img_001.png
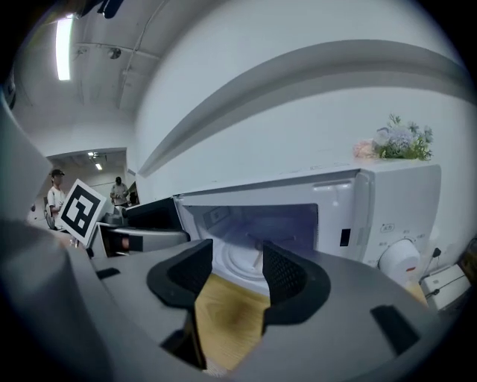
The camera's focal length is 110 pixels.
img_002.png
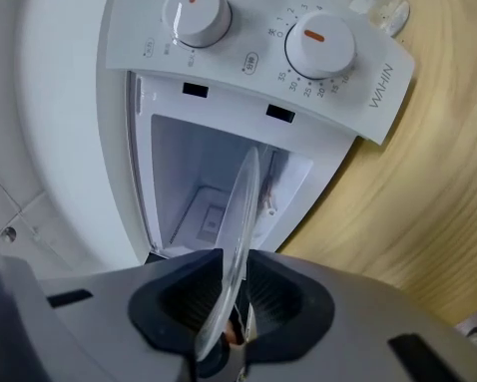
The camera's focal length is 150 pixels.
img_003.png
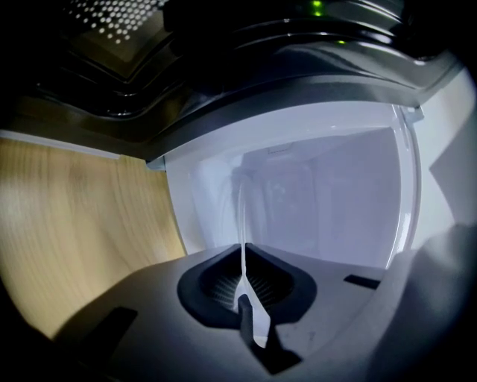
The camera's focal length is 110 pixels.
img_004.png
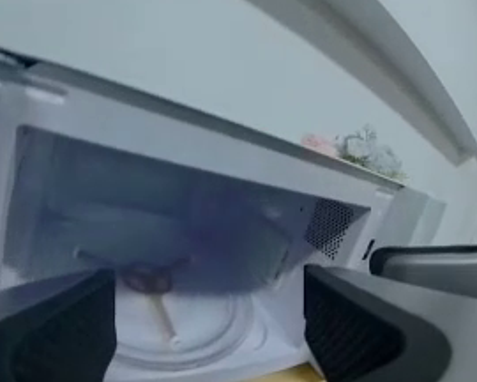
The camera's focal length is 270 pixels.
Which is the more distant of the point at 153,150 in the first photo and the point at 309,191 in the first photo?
the point at 153,150 in the first photo
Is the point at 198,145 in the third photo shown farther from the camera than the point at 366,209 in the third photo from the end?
no
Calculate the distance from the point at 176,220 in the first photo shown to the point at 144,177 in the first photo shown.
approx. 278.3 cm
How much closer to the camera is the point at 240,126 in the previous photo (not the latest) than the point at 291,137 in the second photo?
6.2 cm
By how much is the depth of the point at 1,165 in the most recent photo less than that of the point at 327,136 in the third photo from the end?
3.4 cm
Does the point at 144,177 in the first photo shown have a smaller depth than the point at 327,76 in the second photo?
no
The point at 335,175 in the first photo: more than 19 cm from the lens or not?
no
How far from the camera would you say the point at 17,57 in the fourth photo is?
approx. 7.7 cm
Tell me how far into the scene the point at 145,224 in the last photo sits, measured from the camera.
approx. 41.7 cm
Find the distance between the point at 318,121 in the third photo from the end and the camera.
approx. 12.0 cm
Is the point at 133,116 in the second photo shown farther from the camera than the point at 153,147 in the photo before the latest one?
yes
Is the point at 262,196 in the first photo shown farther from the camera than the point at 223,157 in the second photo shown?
no
